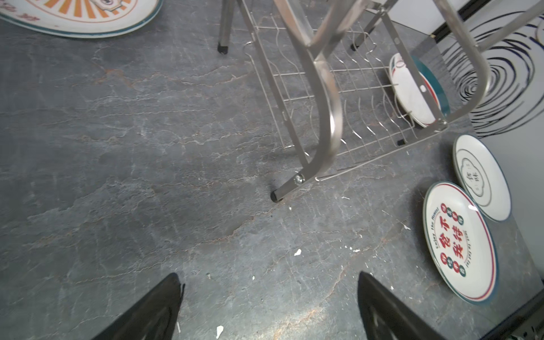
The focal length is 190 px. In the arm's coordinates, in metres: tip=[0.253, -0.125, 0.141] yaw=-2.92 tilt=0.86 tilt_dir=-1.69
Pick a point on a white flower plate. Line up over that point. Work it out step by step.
White flower plate: at (65, 18)
Where the gripper would land: (224, 261)
Error right in the image ≈ -0.199 m
Error up in the image ≈ 0.249 m
Image right, in the arm's axes = (cos(yaw), sin(yaw)) = (cos(-2.92), sin(-2.92)) = (-0.976, -0.220)
Image up, in the arm's axes = (-sin(yaw), cos(yaw)) = (0.220, -0.976)
Move = error right · image right + error up · image up = -0.199 · (-0.976, -0.220) + 0.249 · (0.220, -0.976) = (0.249, -0.199) m
New position = tip + move = (0.253, -0.125) + (0.249, -0.199) = (0.502, -0.324) m
Length of the move = √(0.249² + (-0.199)²) = 0.319 m
Lined up to begin with (within 0.02 m)? 0.319 ≥ 0.02, so no
